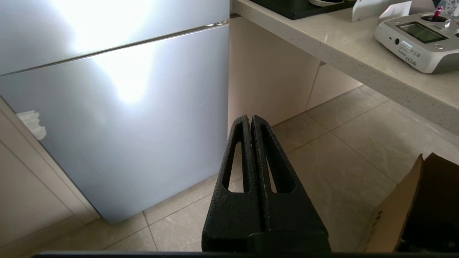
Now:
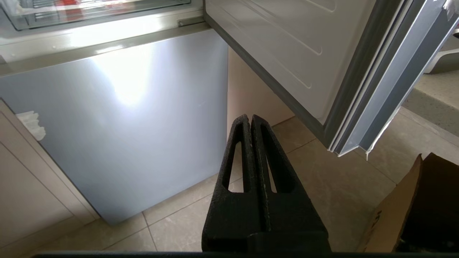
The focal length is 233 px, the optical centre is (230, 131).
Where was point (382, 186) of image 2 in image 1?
[382, 186]
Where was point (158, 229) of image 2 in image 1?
[158, 228]
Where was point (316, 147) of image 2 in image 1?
[317, 147]
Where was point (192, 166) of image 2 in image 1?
[192, 165]
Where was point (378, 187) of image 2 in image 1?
[378, 187]
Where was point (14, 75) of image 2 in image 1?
[15, 74]
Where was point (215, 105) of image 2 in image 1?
[216, 105]
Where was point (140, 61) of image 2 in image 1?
[141, 60]
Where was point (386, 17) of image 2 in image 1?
moved
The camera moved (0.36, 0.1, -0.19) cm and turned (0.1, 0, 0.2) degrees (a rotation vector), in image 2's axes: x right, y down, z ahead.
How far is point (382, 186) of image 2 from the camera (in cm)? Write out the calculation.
Match in image 1: (382, 186)
Lens distortion: small
Corrected for the turn = (382, 186) rotated by (-0.1, 0, -0.2) degrees = (382, 186)
Shift in x = 382 − 382 = 0 px, too small to triangulate
Depth ≈ 125.0 cm
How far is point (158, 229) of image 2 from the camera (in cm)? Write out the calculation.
Match in image 1: (158, 228)
Lens distortion: small
Corrected for the turn = (158, 228) rotated by (-0.1, 0, -0.2) degrees = (158, 229)
Shift in x = 158 − 158 = 0 px, too small to triangulate
Depth ≈ 107.3 cm
